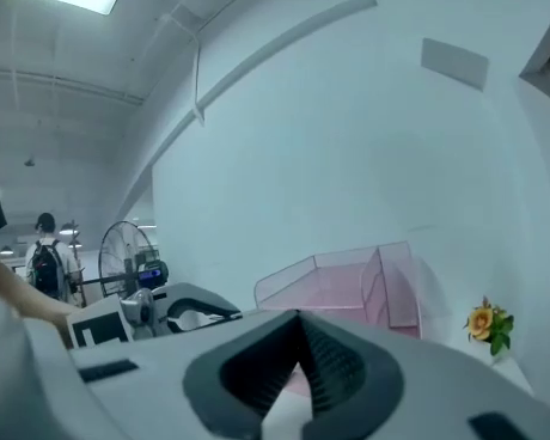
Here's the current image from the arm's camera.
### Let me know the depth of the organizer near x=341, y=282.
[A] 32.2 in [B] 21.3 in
[B] 21.3 in

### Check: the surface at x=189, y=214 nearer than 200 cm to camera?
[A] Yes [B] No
[A] Yes

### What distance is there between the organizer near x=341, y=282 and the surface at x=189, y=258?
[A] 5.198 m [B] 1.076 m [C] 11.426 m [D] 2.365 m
[B] 1.076 m

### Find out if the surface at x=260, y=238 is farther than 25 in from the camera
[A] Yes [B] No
[A] Yes

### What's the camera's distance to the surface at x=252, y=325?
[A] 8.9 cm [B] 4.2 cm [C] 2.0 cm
[A] 8.9 cm

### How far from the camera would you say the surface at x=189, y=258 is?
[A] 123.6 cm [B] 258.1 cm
[A] 123.6 cm

